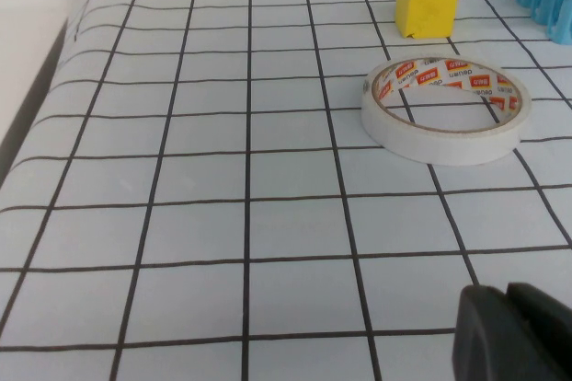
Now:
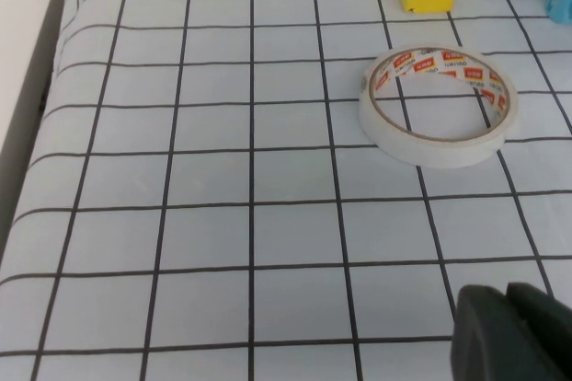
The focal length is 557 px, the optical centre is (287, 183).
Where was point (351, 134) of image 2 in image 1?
[355, 137]
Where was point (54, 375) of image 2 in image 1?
[8, 372]
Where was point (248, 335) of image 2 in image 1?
[242, 329]
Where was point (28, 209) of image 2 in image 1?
[1, 207]
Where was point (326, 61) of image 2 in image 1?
[325, 77]
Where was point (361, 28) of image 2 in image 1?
[361, 51]
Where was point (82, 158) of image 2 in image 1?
[64, 161]
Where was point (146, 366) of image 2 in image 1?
[119, 364]
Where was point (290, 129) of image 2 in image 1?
[289, 133]
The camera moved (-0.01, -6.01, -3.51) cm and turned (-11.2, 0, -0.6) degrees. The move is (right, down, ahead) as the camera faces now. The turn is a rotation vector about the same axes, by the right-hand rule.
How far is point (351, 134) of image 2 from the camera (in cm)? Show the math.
Match in image 1: (355, 137)
Lens distortion: small
With the camera's turn undone = (355, 137) rotated by (11.2, 0, 0.6) degrees = (359, 25)
Disparity in y = 25 - 134 = -109 px
Pixels from centre = 25 - 183 = -158 px
Depth = (focal length · move down - pixels from centre · move ahead) / disparity = (557 · (-6.01) - (-158) · (-3.51)) / (-109) = (-3347.57 - 554.58) / (-109) = -3902.15 / (-109) = 35.8 cm
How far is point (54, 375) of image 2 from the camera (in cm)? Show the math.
Match in image 1: (8, 372)
Lens distortion: small
With the camera's turn undone = (8, 372) rotated by (11.2, 0, 0.6) degrees = (19, 254)
Disparity in y = 254 - 375 = -121 px
Pixels from centre = 254 - 183 = 71 px
Depth = (focal length · move down - pixels from centre · move ahead) / disparity = (557 · (-6.01) - 71 · (-3.51)) / (-121) = (-3347.57 - (-249.21)) / (-121) = -3098.36 / (-121) = 25.6 cm
